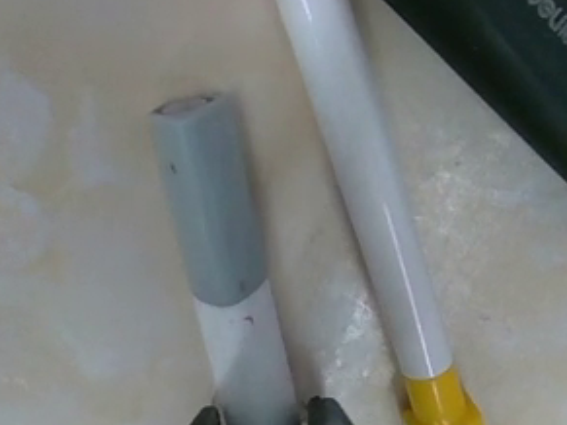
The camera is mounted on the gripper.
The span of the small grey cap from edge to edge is 1.3 centimeters.
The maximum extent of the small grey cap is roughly 3.3 centimeters.
